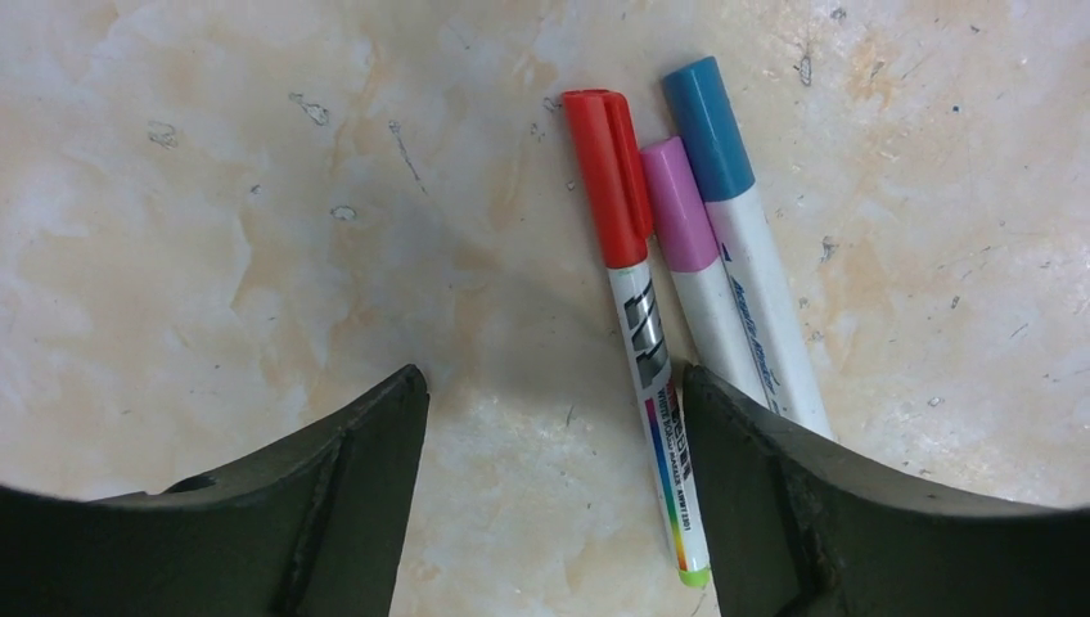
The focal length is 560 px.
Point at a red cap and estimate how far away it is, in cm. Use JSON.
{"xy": [599, 118], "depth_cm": 12.2}
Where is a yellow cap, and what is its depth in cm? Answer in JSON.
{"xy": [694, 579], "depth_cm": 16.7}
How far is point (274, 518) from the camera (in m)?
0.070
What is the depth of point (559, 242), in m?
0.140
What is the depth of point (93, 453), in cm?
16.5
